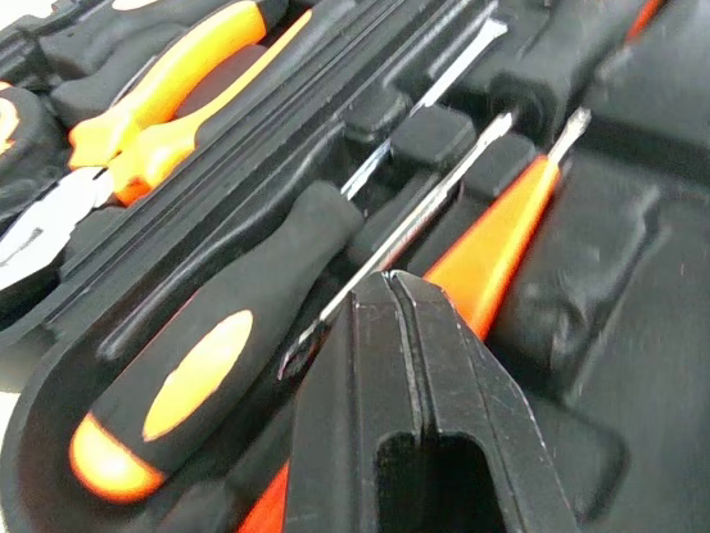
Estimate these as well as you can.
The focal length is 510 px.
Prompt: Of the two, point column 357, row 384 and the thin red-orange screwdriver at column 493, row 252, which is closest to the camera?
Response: point column 357, row 384

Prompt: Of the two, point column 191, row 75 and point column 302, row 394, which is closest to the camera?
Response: point column 302, row 394

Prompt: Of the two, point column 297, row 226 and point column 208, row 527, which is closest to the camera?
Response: point column 208, row 527

